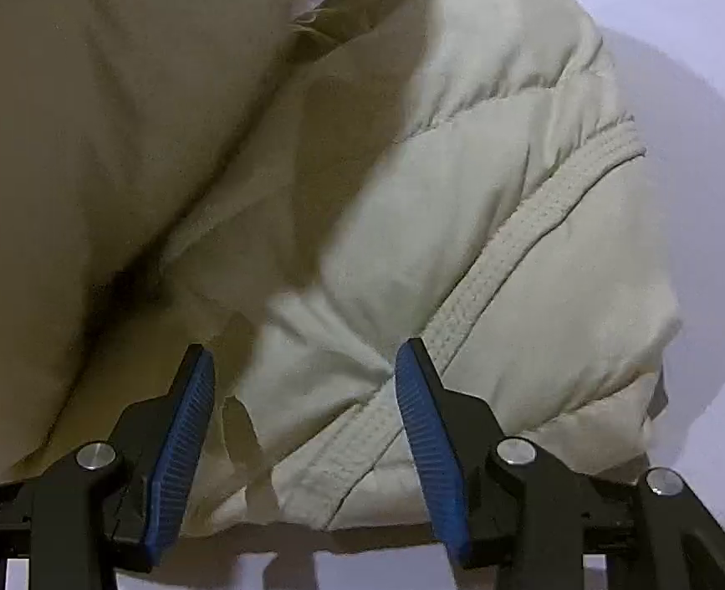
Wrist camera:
Question: What's the depth to point [382, 418]?
A) 253 mm
B) 123 mm
Answer: B) 123 mm

Question: what is distance between point [685, 83] and point [382, 418]
A) 128 mm
B) 199 mm
Answer: B) 199 mm

Question: Which has the larger distance to the camera, point [303, 357] or point [568, 503]?
A) point [303, 357]
B) point [568, 503]
Answer: A) point [303, 357]

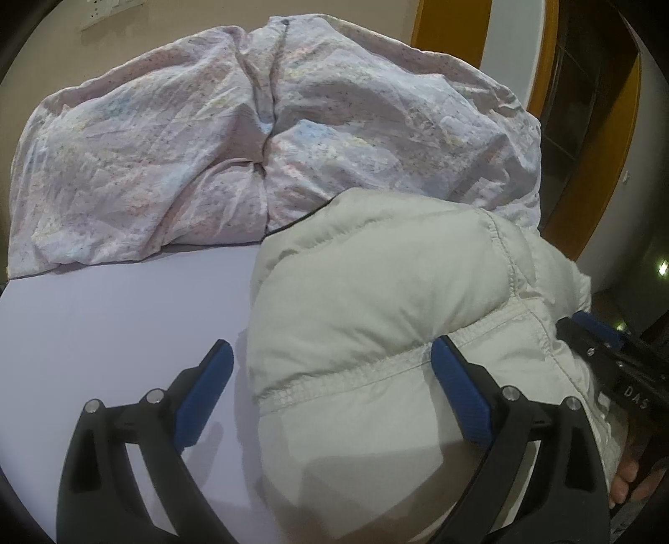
Question: What's the depth to point [494, 266]?
A) 127 mm
B) 268 mm
Answer: A) 127 mm

Question: what is distance between point [494, 266] and point [226, 228]
A) 305 mm
B) 1120 mm
C) 585 mm
Answer: A) 305 mm

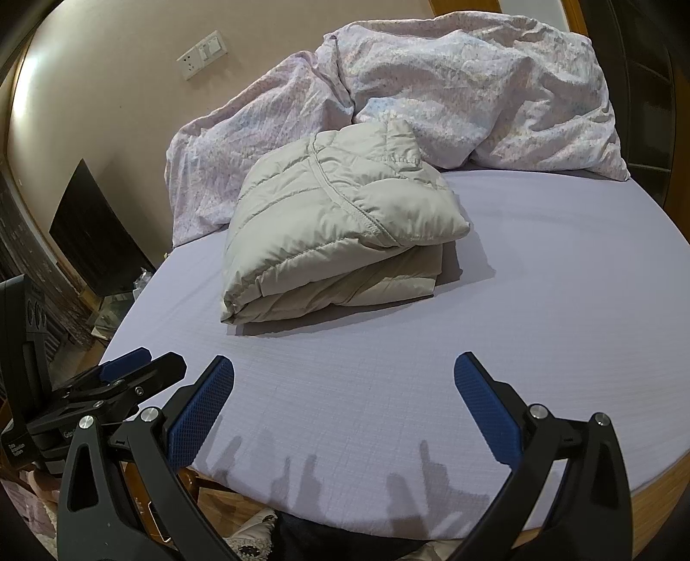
Question: What's the depth to point [404, 455]?
A) 168 mm
B) 117 mm
Answer: A) 168 mm

Question: what is distance between point [177, 278] and point [277, 210]
A) 804 mm
B) 85 mm
C) 180 mm
D) 380 mm
Answer: D) 380 mm

